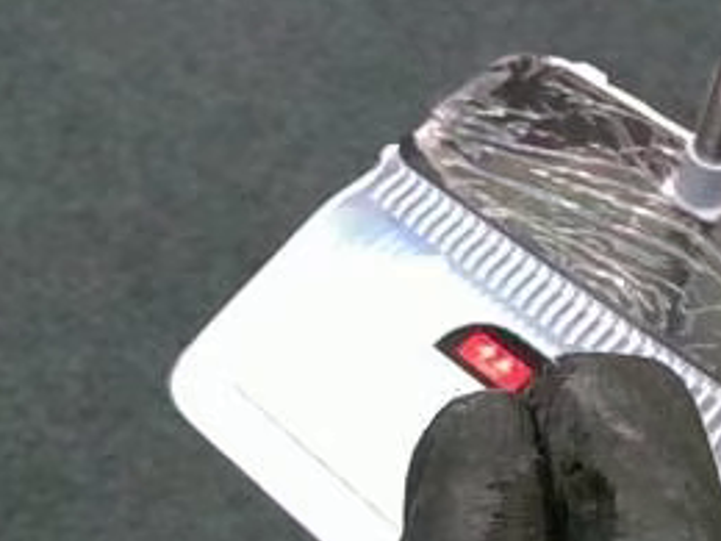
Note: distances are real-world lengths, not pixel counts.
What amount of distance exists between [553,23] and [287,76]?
14.9cm

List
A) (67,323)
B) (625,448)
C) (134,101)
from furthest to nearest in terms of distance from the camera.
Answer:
1. (134,101)
2. (67,323)
3. (625,448)

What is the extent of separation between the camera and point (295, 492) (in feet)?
1.507

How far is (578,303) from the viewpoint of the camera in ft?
1.402

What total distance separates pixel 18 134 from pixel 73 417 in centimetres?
17.1

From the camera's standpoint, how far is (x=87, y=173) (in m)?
0.570

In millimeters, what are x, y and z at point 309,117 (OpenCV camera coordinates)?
(-25, -79, 583)

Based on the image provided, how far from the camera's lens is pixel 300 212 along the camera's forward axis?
0.549m

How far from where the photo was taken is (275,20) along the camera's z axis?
62.6 cm

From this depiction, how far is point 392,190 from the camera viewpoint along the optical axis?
0.470 m

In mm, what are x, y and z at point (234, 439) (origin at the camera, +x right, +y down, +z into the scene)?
(-51, 69, 474)

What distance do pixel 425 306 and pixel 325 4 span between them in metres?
0.224

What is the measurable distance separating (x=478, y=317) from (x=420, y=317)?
0.025 m

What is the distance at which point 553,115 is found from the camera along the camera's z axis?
1.549 feet

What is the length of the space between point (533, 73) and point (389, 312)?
0.401 feet

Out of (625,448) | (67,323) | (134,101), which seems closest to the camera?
(625,448)

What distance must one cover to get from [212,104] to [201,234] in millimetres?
85

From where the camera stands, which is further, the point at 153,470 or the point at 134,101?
the point at 134,101

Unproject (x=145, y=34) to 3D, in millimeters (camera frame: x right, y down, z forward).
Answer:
(-116, -130, 625)

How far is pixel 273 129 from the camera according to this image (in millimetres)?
580

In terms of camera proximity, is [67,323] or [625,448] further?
[67,323]

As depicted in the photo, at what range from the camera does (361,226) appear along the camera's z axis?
0.503 meters

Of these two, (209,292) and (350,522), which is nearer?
(350,522)
